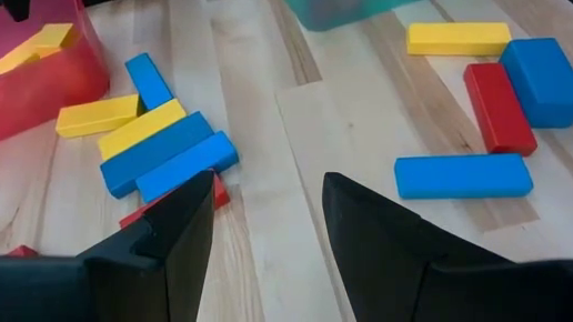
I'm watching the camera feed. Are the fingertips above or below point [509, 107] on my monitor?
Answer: Below.
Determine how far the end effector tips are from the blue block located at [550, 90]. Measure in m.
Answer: Approximately 0.237 metres.
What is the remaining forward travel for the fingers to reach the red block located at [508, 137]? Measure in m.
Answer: Approximately 0.122 metres.
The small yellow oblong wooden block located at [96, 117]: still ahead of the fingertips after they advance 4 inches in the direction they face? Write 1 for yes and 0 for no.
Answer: 1
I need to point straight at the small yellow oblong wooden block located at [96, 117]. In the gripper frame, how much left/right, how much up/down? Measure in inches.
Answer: 5.3 inches left, 1.8 inches down.
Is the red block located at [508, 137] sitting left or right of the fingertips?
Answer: Right.
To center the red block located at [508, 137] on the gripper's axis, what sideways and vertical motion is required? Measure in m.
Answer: 0.167 metres right, 0.032 metres down.
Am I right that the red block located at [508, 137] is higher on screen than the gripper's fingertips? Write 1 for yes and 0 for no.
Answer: 1.
